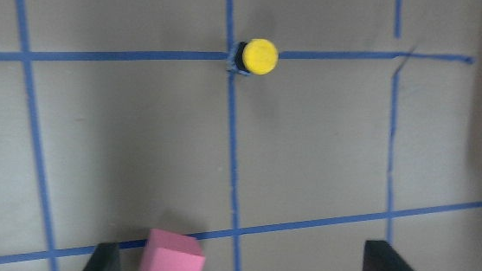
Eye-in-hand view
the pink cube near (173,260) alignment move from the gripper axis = 6.3 cm to the left; 15.2 cm down
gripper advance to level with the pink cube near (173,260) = 28.7 cm
